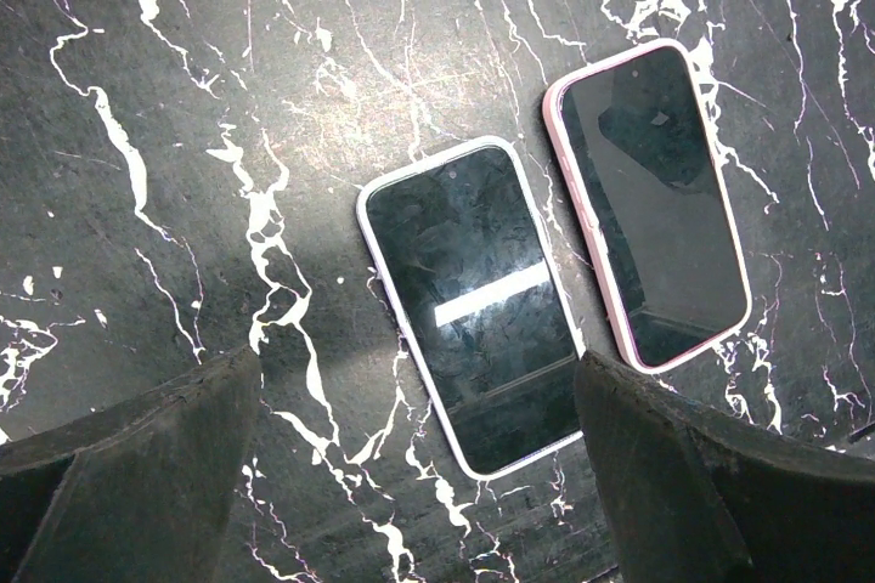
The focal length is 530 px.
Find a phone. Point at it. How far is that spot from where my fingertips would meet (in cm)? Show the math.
Where the fingertips would meet: at (415, 359), depth: about 14.9 cm
Phone: at (621, 108), depth: about 23.9 cm
Ahead = object depth - fingertip depth = 23.9 - 14.9 = 9.0 cm
Right of the fingertips: about 9.2 cm
Down from the fingertips: about -10.4 cm
Straight-line distance = sqrt(ahead^2 + right^2 + down^2) = sqrt(9.0^2 + 9.2^2 + (-10.4)^2) = 16.5 cm
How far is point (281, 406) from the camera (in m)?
0.235
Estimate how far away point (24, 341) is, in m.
0.208
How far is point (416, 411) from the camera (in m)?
0.251
